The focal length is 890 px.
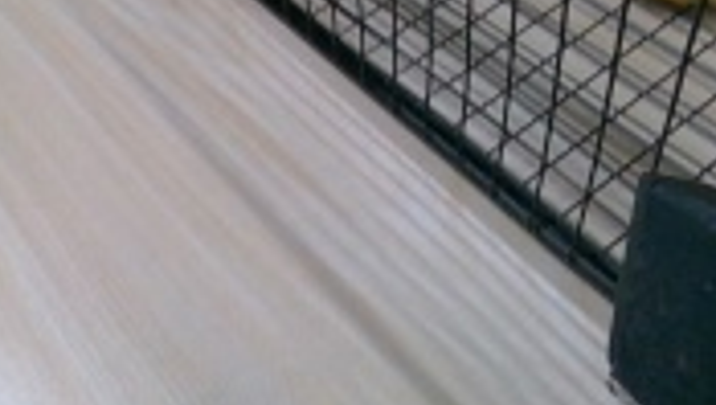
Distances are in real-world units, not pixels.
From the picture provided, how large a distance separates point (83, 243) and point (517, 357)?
0.12 metres

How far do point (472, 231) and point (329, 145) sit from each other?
0.05 m

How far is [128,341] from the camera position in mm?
232

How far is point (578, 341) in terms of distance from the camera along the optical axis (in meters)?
0.23

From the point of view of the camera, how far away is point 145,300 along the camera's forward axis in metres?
0.24

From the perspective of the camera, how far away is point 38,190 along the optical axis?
0.26 metres

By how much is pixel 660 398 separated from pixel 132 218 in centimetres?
18.2

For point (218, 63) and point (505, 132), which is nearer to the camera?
point (505, 132)

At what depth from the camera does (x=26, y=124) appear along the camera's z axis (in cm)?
27.9

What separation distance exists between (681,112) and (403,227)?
80 mm

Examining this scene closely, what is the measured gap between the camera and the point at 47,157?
271 mm

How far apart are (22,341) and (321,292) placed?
83 millimetres

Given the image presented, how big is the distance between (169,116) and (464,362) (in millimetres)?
118

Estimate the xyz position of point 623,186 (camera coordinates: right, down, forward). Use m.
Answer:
(0.066, -0.005, 0.246)

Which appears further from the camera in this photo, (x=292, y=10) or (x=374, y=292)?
(x=292, y=10)

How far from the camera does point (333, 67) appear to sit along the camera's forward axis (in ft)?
0.92

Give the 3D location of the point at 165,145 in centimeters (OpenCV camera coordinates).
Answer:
(-6.0, -1.8, 27.0)

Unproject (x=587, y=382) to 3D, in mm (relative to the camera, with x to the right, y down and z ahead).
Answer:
(50, 40, 219)

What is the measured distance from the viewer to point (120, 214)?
0.26 metres

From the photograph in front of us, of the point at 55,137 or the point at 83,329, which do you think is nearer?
the point at 83,329

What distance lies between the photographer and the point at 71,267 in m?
0.25
